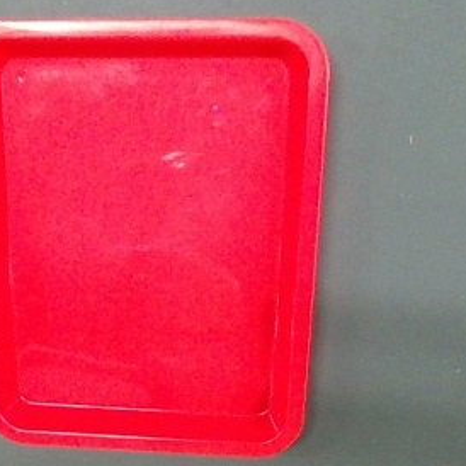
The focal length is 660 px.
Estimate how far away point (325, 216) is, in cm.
50.4
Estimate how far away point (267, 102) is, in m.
0.483
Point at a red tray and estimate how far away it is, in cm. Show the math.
Pixel: (145, 153)
Edge pixels: (142, 21), (142, 449)
Size in pixels = 449 - 21 = 428 px
True size ≈ 33.1 cm
Depth = focal length × true size / size in pixels = 660 × 33.1 / 428 = 51.0 cm
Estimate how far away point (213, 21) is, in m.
0.460
